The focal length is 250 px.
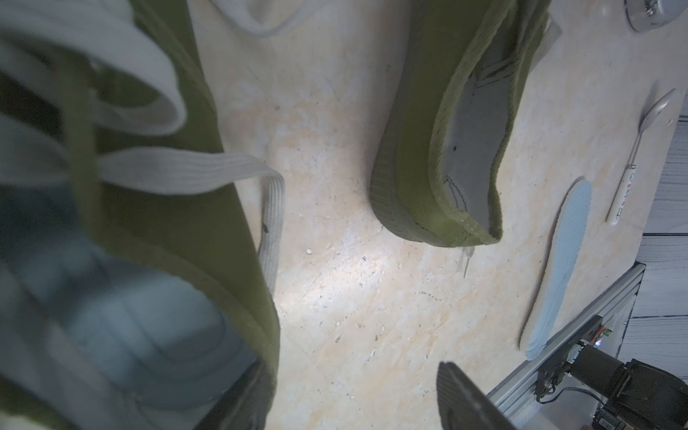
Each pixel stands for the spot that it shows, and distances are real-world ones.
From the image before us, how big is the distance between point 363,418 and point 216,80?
27.5cm

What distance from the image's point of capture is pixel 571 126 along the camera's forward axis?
0.280 metres

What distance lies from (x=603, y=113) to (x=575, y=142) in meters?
0.058

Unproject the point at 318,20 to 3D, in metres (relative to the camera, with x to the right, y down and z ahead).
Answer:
(-0.014, -0.096, 0.139)

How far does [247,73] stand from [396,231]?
0.389 ft

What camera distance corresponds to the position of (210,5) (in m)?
0.117

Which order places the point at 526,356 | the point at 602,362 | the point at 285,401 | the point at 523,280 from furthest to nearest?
the point at 602,362, the point at 526,356, the point at 523,280, the point at 285,401

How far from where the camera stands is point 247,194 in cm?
14.1

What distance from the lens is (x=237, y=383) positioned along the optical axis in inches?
3.05

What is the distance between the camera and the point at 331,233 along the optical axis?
0.171 metres

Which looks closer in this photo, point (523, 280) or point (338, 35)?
point (338, 35)

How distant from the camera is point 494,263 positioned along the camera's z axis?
27.3 centimetres

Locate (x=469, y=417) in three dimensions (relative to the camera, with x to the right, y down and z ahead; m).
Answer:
(0.034, 0.052, 0.067)

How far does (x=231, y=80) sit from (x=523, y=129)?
252mm

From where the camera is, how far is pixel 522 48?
5.19 inches

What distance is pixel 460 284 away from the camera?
25.4 cm

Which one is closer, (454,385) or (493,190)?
(454,385)
